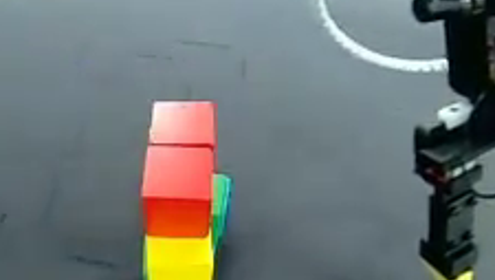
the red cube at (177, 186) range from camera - 0.20 m
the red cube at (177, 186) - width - 0.03 m
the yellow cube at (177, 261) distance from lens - 0.21 m
